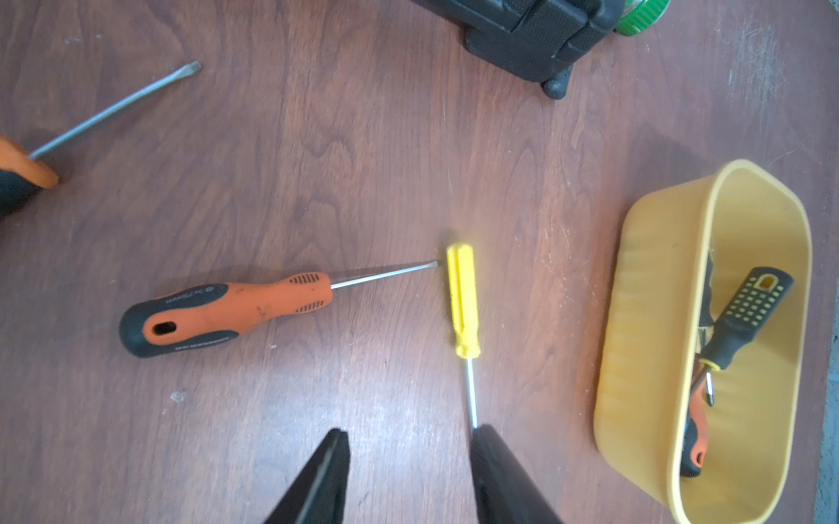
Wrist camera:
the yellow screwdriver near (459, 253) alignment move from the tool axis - Right by 0.03m, then up by 0.01m.
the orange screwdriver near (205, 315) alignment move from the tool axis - Left by 0.09m, then up by 0.02m.
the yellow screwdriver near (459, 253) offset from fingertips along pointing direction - 0.11m.
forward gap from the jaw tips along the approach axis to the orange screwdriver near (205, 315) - 0.04m.
